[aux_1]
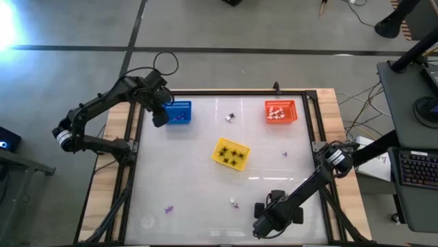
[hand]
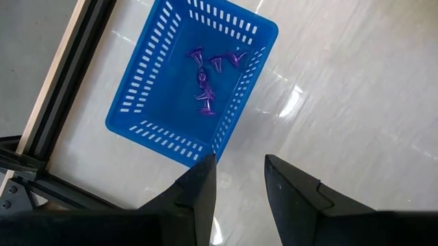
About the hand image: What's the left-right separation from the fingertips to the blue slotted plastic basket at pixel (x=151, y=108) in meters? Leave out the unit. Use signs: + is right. -0.091
